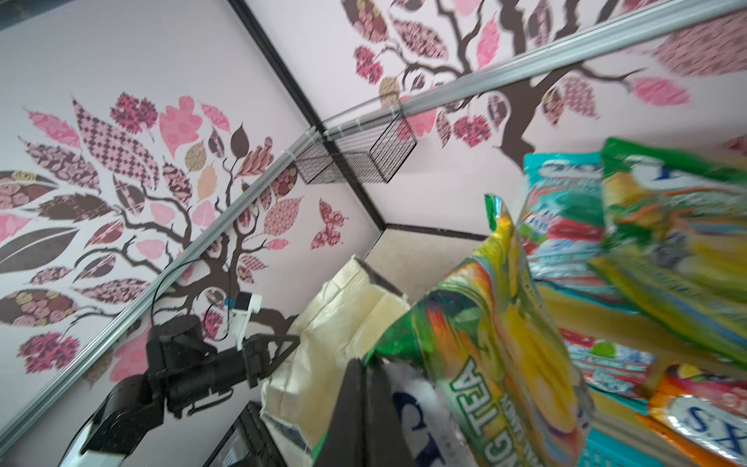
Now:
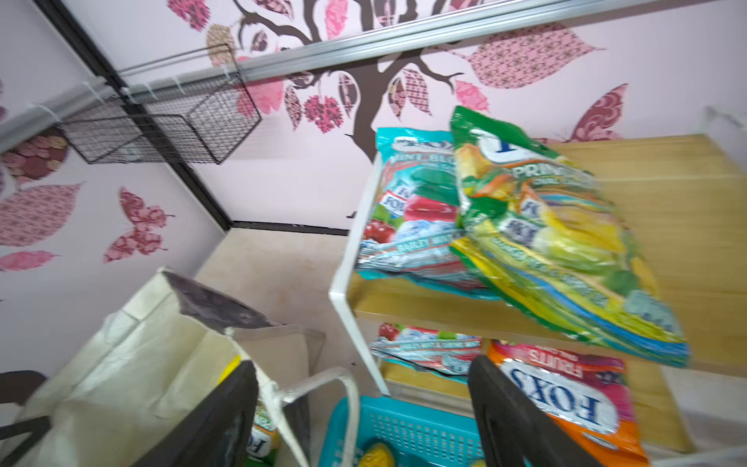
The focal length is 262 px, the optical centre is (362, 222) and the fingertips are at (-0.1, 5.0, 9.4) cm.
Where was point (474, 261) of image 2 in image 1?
[612, 279]
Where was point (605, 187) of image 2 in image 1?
out of view
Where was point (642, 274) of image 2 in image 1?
out of view
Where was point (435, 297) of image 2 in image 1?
[574, 305]
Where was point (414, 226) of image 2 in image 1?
[556, 243]
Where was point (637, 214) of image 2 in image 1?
out of view
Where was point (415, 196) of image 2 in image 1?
[559, 218]
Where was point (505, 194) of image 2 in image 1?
[650, 223]
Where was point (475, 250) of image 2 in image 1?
[614, 269]
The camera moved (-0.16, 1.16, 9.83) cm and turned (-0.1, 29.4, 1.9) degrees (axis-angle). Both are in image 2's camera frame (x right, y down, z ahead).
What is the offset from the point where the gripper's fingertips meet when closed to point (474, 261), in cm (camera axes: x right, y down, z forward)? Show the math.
In image 1: (612, 279)
Lens distortion: small
Without the rotation = (612, 279) rotated by (0.1, -29.4, -1.9) degrees = (430, 260)
Shift in x = 430 − 474 = -44 px
Pixels from centre = 430 − 362 = 68 px
Depth = (focal length × move right − pixels from centre × move ahead) / shift = (262 × (-0.16) − 68 × 9.83) / (-44) = (-41.92 − 668.44) / (-44) = -710.36 / (-44) = 16.1 cm
Right of the camera = (x − centre x) × depth / focal length = (474 − 362) × 16.1 / 262 = 6.9 cm
Down from the camera = (y − centre y) × depth / focal length = (261 − 222) × 16.1 / 262 = 2.4 cm
Offset = (right, down, depth) − fingertips = (6.9, 2.4, 16.1) − (-0.1, 5.0, 9.4) = (7.0, -2.6, 6.7) cm
Is that point where the fingertips would close? no
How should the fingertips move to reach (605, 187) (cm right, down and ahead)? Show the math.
In image 1: out of view, so can't triangulate
Depth by eye ≈ 21.8 cm
Right of the camera ≈ 20.3 cm
Down from the camera ≈ -2.7 cm
Offset = (right, down, depth) − fingertips = (20.3, -2.7, 21.8) − (-0.1, 5.0, 9.4) = (20.4, -7.7, 12.4) cm
Is that point where the fingertips would close? no
